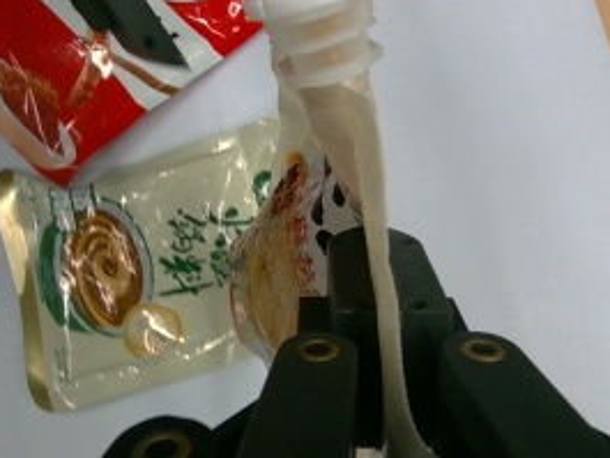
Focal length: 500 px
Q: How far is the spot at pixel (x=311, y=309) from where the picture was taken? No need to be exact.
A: 9 centimeters
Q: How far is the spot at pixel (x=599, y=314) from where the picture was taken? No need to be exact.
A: 33 centimeters
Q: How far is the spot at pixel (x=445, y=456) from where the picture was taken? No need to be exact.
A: 7 centimeters
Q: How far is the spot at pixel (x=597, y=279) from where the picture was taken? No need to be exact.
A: 33 centimeters
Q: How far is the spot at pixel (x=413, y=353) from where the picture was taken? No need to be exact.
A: 8 centimeters
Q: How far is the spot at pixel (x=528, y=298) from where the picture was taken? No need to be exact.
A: 32 centimeters
